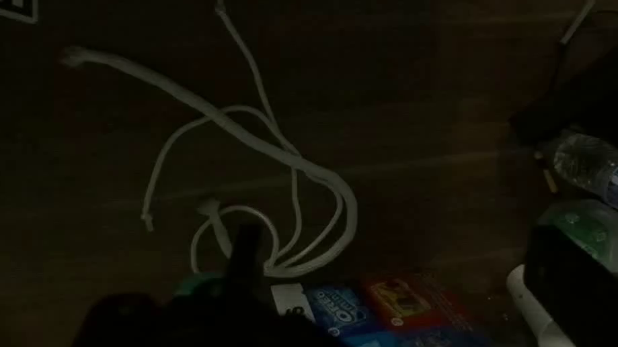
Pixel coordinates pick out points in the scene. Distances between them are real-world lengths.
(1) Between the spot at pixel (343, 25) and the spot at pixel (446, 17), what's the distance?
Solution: 12 cm
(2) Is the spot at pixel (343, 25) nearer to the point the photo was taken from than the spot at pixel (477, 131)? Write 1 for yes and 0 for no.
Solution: 1
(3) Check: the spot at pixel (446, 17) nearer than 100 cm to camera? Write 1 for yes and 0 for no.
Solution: 1
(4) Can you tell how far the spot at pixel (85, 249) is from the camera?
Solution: 59 cm
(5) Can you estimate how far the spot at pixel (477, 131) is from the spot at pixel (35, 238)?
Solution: 55 cm
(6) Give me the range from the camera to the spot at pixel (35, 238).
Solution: 57 cm
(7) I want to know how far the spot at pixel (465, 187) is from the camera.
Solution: 66 cm
